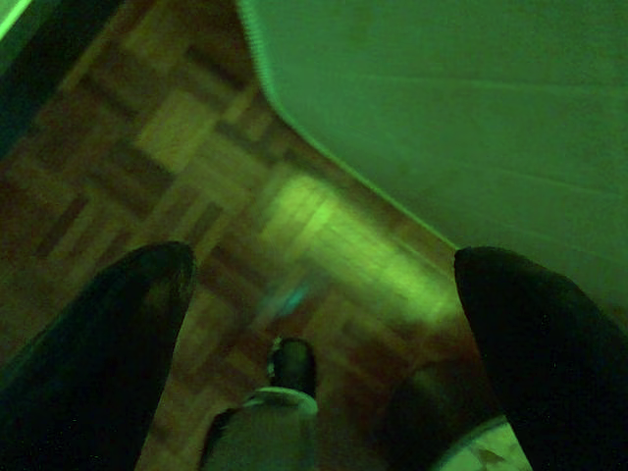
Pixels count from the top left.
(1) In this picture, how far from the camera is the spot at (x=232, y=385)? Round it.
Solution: 26 inches.
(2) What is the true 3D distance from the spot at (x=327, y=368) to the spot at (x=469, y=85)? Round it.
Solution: 20 inches.
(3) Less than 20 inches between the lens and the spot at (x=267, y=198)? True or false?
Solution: False.
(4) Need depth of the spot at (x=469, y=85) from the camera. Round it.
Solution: 10 inches.
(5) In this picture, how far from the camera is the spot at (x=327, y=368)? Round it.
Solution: 26 inches.
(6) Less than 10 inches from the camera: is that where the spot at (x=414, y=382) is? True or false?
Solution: False.
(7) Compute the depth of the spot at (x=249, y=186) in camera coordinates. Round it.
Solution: 26 inches.
